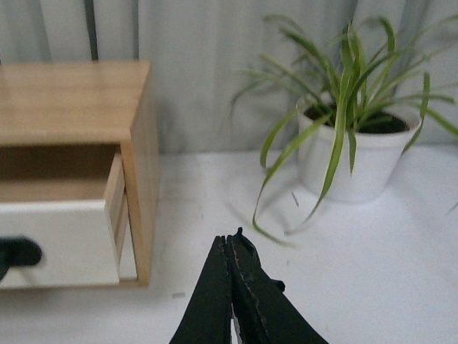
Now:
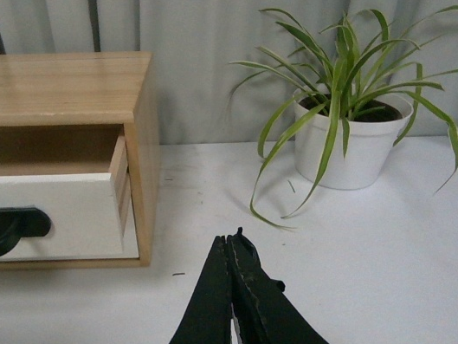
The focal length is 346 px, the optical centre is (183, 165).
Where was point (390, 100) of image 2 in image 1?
[396, 110]
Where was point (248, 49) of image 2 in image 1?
[251, 57]
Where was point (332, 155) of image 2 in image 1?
[338, 168]
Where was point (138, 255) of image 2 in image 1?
[136, 275]
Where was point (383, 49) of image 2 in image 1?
[389, 59]
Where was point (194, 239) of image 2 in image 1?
[195, 257]
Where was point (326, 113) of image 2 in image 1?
[332, 125]
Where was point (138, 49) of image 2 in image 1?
[136, 57]
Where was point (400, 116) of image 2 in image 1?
[407, 128]
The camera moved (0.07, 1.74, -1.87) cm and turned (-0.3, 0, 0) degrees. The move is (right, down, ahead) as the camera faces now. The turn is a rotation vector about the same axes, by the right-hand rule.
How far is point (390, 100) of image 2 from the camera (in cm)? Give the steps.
In image 1: (396, 110)
Lens distortion: small
With the camera's turn undone = (396, 110) rotated by (0.3, 0, 0) degrees = (396, 108)
Disparity in y = 108 - 100 = 8 px, too small to triangulate
Estimated depth ~ 56.8 cm
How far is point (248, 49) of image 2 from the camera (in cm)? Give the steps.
In image 1: (251, 57)
Lens distortion: small
With the camera's turn undone = (251, 57) rotated by (0.3, 0, 0) degrees = (251, 55)
Disparity in y = 55 - 49 = 6 px, too small to triangulate
Estimated depth ~ 62.2 cm
